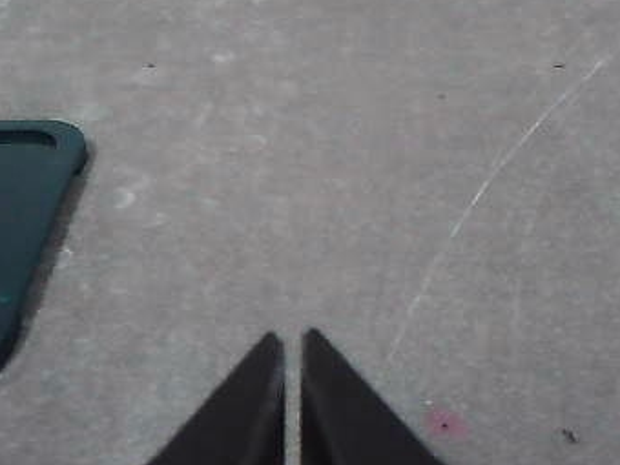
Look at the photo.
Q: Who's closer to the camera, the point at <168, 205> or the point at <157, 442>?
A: point at <157, 442>
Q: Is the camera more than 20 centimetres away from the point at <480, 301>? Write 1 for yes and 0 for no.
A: 1
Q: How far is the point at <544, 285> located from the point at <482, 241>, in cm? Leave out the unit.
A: 3.1
